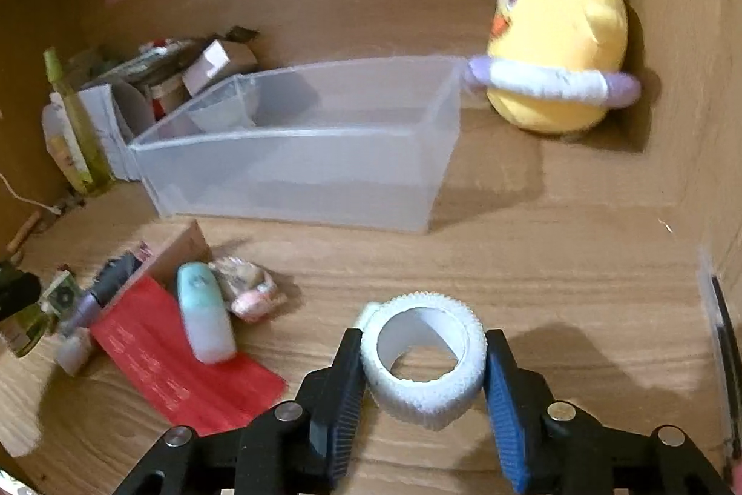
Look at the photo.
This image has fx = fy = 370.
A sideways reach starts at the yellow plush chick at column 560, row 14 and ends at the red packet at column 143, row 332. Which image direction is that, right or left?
left

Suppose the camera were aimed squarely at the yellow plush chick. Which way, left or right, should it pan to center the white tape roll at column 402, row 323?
left

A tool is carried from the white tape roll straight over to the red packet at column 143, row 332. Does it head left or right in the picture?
left

